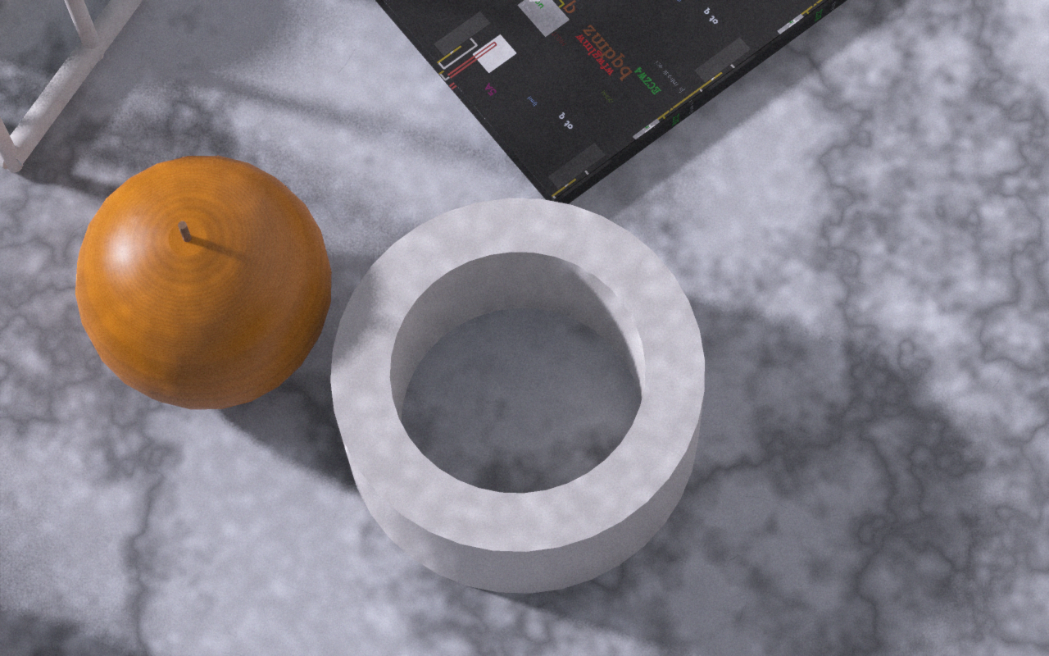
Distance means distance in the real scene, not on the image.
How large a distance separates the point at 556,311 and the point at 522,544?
101 millimetres

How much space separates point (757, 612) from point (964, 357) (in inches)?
4.18

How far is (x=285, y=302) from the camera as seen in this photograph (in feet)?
2.55

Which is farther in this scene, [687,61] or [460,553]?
[687,61]

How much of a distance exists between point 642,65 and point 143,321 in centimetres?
19.2

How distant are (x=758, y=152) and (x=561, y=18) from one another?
0.257 ft

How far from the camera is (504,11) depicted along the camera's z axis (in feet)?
2.83

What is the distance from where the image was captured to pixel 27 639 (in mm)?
804

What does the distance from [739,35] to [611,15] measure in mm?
42

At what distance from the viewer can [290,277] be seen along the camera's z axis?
2.557 feet

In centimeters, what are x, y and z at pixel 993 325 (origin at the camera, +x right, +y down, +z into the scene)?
(14.9, -0.1, 83.2)

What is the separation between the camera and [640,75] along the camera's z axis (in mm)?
855

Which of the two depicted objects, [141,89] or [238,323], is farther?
[141,89]

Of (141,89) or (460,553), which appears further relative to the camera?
(141,89)

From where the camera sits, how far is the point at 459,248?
794 mm

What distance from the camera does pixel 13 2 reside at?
88.0cm

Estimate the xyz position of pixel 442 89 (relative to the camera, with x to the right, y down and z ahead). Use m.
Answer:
(-0.027, -0.078, 0.865)

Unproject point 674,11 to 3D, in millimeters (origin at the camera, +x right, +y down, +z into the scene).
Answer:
(49, -104, 862)

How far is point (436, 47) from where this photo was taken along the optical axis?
86.0 cm

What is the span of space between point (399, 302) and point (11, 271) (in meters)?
0.14

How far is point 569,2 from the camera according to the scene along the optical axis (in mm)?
865
